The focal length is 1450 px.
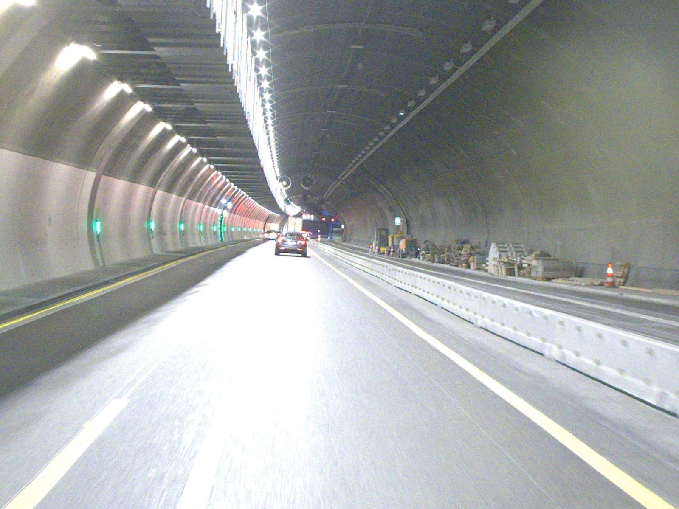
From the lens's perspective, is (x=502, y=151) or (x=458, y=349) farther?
(x=502, y=151)

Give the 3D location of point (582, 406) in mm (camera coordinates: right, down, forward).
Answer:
(2076, 1289, 12469)

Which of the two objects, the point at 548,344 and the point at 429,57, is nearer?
the point at 548,344

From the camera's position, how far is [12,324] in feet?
71.5

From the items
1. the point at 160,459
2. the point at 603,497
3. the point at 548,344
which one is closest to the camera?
the point at 603,497

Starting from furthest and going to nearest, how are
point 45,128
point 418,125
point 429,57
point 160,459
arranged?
point 418,125 → point 429,57 → point 45,128 → point 160,459

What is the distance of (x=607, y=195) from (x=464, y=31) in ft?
27.2

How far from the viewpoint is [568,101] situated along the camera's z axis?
4628 cm

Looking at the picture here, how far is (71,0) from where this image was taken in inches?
1041

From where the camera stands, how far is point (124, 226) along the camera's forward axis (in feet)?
170

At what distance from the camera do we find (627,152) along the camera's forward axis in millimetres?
43908

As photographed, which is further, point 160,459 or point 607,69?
point 607,69

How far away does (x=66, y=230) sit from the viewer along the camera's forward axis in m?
38.8

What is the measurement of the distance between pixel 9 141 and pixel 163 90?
11.5 metres

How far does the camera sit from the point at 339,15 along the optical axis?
1771 inches

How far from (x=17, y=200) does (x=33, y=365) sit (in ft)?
54.7

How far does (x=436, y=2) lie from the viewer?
4141 cm

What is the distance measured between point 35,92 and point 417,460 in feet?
71.3

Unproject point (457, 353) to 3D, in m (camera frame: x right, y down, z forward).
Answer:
(1.43, 1.19, 17.60)

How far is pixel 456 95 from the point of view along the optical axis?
200 feet

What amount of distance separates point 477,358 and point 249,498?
29.5 ft

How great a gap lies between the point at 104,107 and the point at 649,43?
14.0 m

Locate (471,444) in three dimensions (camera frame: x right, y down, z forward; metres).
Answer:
(0.92, 1.31, 10.17)
